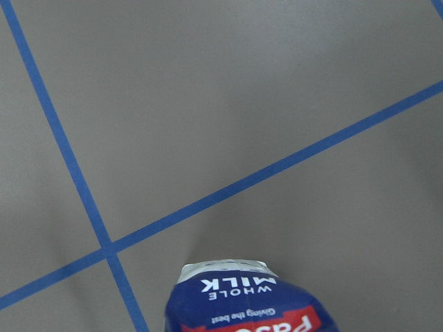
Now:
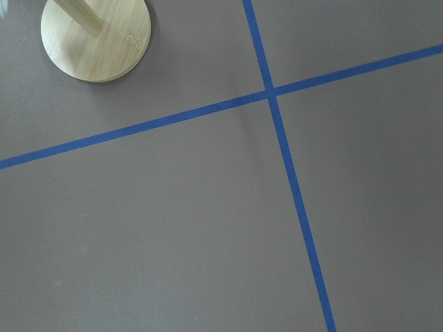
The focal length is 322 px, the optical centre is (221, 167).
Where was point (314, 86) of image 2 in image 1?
[164, 230]
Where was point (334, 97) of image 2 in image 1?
[192, 239]
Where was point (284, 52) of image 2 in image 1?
[118, 194]
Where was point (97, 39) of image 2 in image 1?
out of view
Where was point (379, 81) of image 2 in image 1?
[243, 206]
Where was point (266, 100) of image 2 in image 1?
[104, 261]
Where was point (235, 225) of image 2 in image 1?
out of view
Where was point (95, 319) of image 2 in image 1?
out of view
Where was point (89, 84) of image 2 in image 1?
out of view
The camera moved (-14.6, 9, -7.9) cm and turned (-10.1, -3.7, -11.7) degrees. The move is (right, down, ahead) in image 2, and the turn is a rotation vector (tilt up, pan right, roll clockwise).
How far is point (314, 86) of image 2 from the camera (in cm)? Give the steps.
Match in image 1: (164, 230)
Lens distortion: small
Without the rotation = (164, 230) rotated by (10.1, 3.7, 11.7) degrees = (180, 162)
Shift in x = 180 - 314 = -134 px
Pixels from centre = 180 - 221 = -41 px
Depth = (focal length * move right - pixels from centre * move ahead) / shift = (322 * (-14.6) - (-41) * (-7.9)) / (-134) = (-4701.2 - 323.9) / (-134) = -5025.1 / (-134) = 37.5 cm
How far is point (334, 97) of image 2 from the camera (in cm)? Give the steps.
Match in image 1: (192, 239)
Lens distortion: small
Without the rotation = (192, 239) rotated by (10.1, 3.7, 11.7) degrees = (205, 176)
Shift in x = 205 - 334 = -129 px
Pixels from centre = 205 - 221 = -16 px
Depth = (focal length * move right - pixels from centre * move ahead) / shift = (322 * (-14.6) - (-16) * (-7.9)) / (-129) = (-4701.2 - 126.4) / (-129) = -4827.6 / (-129) = 37.4 cm
